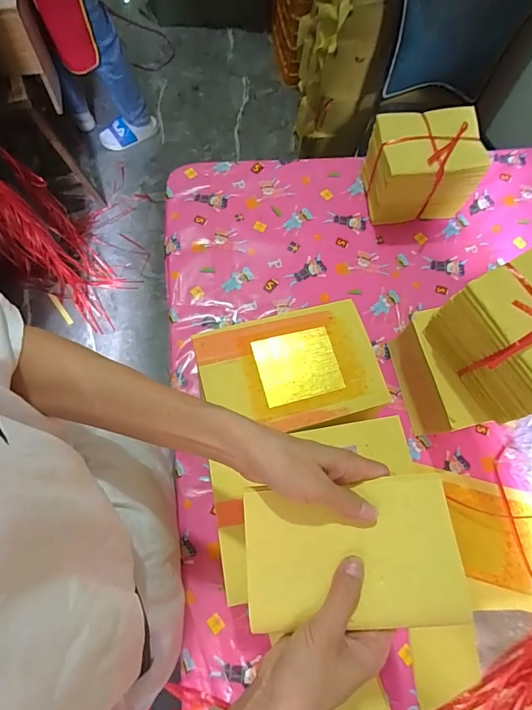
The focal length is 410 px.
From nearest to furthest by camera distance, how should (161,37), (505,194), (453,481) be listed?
(453,481) → (505,194) → (161,37)

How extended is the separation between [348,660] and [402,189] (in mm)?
640

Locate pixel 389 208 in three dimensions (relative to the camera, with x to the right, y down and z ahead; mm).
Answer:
(211, -251, 726)

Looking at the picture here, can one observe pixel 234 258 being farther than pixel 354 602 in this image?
Yes

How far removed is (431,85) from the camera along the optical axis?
1.241 m

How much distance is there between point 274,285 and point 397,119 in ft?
1.051

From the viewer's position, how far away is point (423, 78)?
126.8cm

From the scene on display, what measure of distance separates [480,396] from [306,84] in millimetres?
1479

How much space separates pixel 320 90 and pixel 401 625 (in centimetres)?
159.1

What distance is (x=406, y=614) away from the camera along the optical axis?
30.0 cm

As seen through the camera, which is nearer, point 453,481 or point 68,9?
point 453,481

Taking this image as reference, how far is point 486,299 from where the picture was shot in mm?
462

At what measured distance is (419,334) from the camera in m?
0.589

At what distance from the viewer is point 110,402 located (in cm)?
32.1

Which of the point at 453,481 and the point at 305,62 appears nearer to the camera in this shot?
the point at 453,481

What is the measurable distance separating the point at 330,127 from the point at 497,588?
58.89 inches

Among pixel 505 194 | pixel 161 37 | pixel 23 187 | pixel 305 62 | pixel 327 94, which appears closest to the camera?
pixel 505 194

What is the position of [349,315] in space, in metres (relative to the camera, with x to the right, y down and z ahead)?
(0.115, -0.053, 0.578)

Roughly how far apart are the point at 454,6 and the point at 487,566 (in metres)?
1.268

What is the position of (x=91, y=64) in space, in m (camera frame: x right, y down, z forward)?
(-0.565, -0.936, 1.359)

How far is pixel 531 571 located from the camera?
1.931 feet

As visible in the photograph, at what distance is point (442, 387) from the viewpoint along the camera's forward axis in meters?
0.575

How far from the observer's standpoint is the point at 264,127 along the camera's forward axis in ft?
5.686
